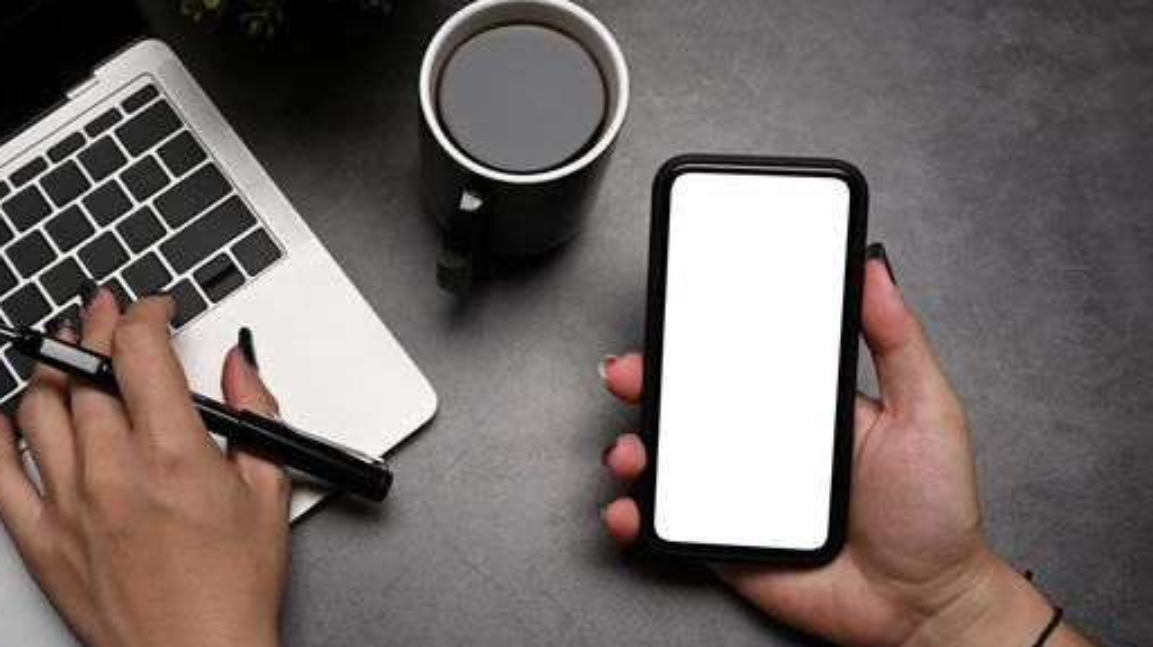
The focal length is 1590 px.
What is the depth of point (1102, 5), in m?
0.714
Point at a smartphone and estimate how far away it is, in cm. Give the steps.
Location: (749, 358)
Edges: (740, 560), (763, 160)
Size in the image = √((763 - 740)² + (560 - 160)²) = 401 px
Physical size ≈ 15.6 cm
Distance = focal length × physical size / size in the image = 1590 × 15.6 / 401 = 61.9 cm
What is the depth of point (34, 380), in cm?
63.8
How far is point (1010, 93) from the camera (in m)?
0.708
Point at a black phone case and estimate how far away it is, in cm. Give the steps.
Location: (846, 349)
Edges: (751, 560), (760, 160)
Size in the image = √((760 - 751)² + (560 - 160)²) = 400 px
Physical size ≈ 15.5 cm
Distance = focal length × physical size / size in the image = 1590 × 15.5 / 400 = 61.6 cm
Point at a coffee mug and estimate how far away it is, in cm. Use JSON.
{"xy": [515, 126], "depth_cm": 60.1}
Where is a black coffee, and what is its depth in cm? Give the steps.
Location: (522, 97)
Edges: (439, 90), (607, 106)
Size in the image = √((607 - 439)² + (106 - 90)²) = 169 px
Physical size ≈ 6.4 cm
Distance = focal length × physical size / size in the image = 1590 × 6.4 / 169 = 60.2 cm
